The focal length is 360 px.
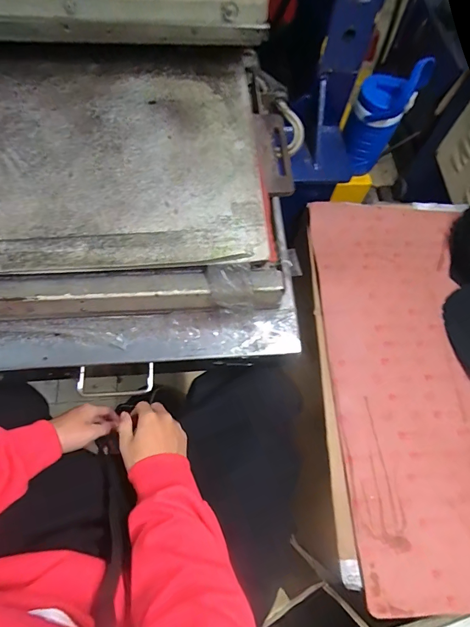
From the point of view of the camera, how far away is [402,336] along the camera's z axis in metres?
0.729

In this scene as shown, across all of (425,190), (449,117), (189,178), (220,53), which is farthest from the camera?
(425,190)

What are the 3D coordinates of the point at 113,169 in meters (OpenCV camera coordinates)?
(-0.174, -0.205, 0.516)

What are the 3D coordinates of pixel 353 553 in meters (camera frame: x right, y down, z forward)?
(0.188, 0.381, 0.573)

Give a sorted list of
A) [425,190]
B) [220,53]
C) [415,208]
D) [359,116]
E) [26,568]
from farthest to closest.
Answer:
1. [425,190]
2. [415,208]
3. [359,116]
4. [220,53]
5. [26,568]

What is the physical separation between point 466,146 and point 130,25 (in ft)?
3.669

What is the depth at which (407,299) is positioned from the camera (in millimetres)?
768

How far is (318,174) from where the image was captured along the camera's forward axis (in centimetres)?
80.9

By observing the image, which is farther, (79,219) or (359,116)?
(359,116)

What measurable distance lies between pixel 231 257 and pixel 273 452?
29.2 cm

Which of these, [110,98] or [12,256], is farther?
[110,98]

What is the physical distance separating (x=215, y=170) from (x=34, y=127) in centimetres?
27.0

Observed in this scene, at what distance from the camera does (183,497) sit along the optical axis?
1.232 feet

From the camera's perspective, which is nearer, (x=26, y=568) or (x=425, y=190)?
(x=26, y=568)

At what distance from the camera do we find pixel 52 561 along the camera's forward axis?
36.0 cm

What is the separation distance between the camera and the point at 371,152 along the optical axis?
0.860m

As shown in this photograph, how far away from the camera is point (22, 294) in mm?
457

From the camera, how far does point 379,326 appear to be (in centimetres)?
73.1

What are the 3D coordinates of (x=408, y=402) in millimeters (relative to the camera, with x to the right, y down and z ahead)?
(325, 167, 676)

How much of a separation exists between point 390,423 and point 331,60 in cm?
70.3

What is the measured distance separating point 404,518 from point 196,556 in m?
0.423

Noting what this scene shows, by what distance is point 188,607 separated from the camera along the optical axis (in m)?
0.289

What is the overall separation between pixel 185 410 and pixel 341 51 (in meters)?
0.726
